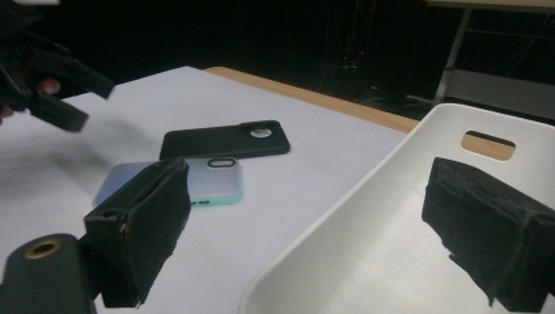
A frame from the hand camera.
(1) is point (348, 263) nearer to camera compared to point (21, 62)
Solution: yes
(2) What's nearer the camera in this picture, point (90, 166) or point (176, 25)?
Solution: point (90, 166)
(3) How far is point (263, 38) from me, looking through this camera? Round it.
Solution: approximately 154cm
(4) Depth estimate for point (217, 215), please. Round it.
Solution: approximately 28cm
(5) From point (90, 166), how far is point (217, 215)? Round it.
Solution: approximately 19cm
